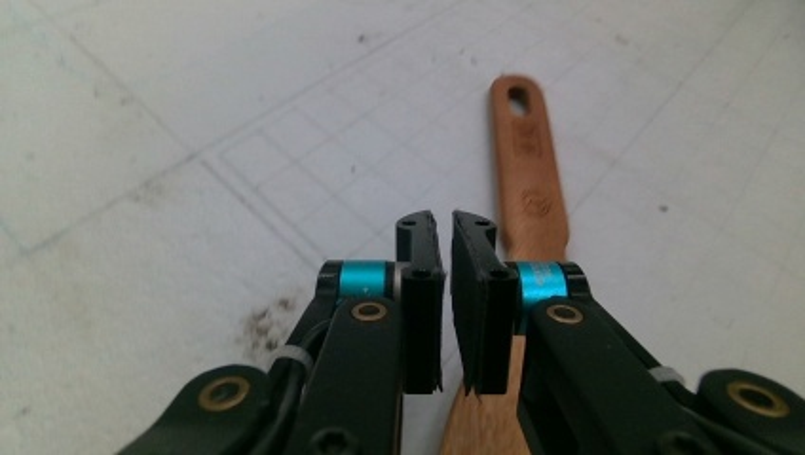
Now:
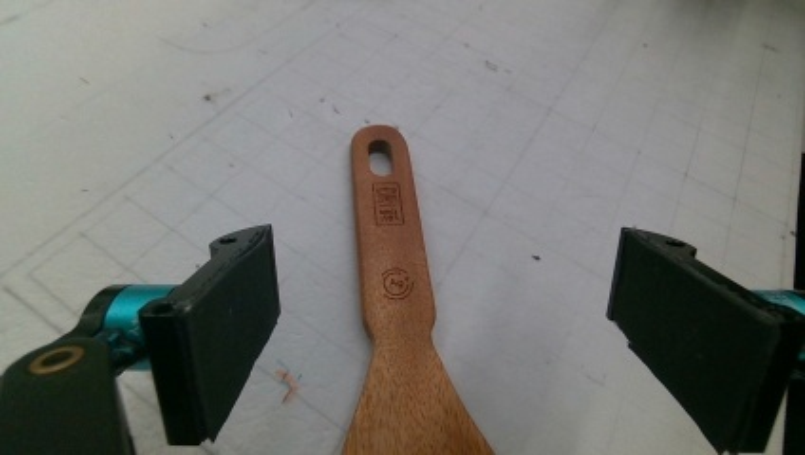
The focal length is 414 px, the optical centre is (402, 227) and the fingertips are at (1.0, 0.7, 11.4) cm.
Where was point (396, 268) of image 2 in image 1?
[535, 191]
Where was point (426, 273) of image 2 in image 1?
[561, 200]
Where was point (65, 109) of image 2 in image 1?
[246, 34]
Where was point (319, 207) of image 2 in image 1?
[460, 137]
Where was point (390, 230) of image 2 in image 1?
[528, 160]
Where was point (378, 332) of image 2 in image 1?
[518, 239]
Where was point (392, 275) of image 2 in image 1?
[530, 196]
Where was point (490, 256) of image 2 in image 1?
[618, 201]
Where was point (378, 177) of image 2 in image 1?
[517, 117]
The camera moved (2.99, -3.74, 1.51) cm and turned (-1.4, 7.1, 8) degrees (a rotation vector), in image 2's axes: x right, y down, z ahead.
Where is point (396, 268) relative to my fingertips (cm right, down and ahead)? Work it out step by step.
In image 1: (535, 191)
Lens distortion: small
Corrected for the turn = (535, 191) rotated by (1.4, -7.1, -8) degrees = (474, 168)
Shift in y = 168 - 268 = -100 px
Pixels from centre = 168 - 227 = -59 px
Depth = (focal length * move down - pixels from centre * move ahead) / shift = (414 * (-3.74) - (-59) * 1.51) / (-100) = (-1548.36 - (-89.09)) / (-100) = -1459.27 / (-100) = 14.6 cm
Right of the camera = (x - centre x) * depth / focal length = (396 - 402) * 14.6 / 414 = -0.2 cm
Down from the camera = (y - centre y) * depth / focal length = (268 - 227) * 14.6 / 414 = 1.4 cm
Offset = (right, down, depth) - fingertips = (-0.2, 1.4, 14.6) - (1.0, 0.7, 11.4) = (-1.2, 0.7, 3.2) cm
Is that point where the fingertips would close? no
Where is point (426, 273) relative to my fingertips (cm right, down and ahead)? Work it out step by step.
In image 1: (561, 200)
Lens distortion: small
Corrected for the turn = (561, 200) rotated by (1.4, -7.1, -8) degrees = (499, 173)
Shift in y = 173 - 273 = -100 px
Pixels from centre = 173 - 227 = -54 px
Depth = (focal length * move down - pixels from centre * move ahead) / shift = (414 * (-3.74) - (-54) * 1.51) / (-100) = (-1548.36 - (-81.54)) / (-100) = -1466.82 / (-100) = 14.7 cm
Right of the camera = (x - centre x) * depth / focal length = (426 - 402) * 14.7 / 414 = 0.9 cm
Down from the camera = (y - centre y) * depth / focal length = (273 - 227) * 14.7 / 414 = 1.6 cm
Offset = (right, down, depth) - fingertips = (0.9, 1.6, 14.7) - (1.0, 0.7, 11.4) = (-0.1, 0.9, 3.3) cm
Is that point where the fingertips would close? no
